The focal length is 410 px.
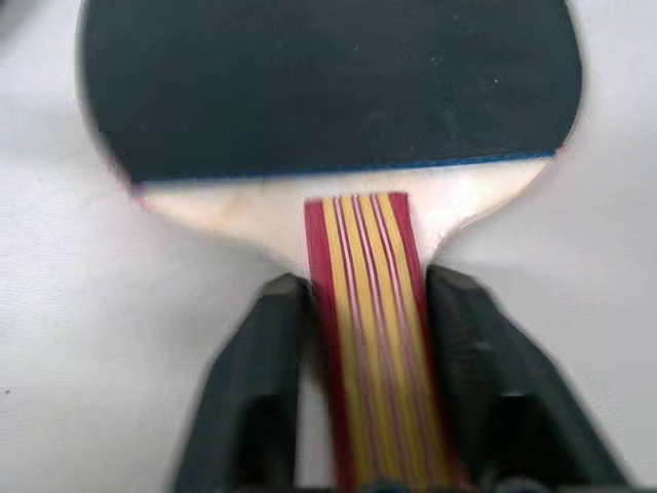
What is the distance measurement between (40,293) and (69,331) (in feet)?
0.047

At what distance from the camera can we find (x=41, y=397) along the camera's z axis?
0.320 feet

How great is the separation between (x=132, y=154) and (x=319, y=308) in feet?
0.218

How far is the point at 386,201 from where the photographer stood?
3.87 inches

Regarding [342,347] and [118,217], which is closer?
[342,347]

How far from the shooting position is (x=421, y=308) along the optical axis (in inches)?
3.35

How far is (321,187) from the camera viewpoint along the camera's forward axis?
0.339 feet

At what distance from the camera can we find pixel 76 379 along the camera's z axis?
3.91 inches

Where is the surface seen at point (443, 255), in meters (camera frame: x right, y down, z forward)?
(0.031, 0.002, 0.105)

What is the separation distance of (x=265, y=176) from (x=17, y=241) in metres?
0.074

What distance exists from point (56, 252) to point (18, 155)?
36 millimetres

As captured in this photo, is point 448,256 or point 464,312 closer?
point 464,312

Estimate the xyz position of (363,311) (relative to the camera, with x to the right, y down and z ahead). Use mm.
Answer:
(8, 13, 84)

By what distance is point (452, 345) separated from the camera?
72 millimetres

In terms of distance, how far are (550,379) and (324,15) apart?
11.9 centimetres

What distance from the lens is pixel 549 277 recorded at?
0.366ft

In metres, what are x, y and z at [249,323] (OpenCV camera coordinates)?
(-0.013, 0.013, 0.071)

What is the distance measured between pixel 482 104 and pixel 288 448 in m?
0.110

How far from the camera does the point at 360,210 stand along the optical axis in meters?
0.097

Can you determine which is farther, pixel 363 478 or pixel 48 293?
pixel 48 293

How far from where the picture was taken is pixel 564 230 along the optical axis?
0.116 m
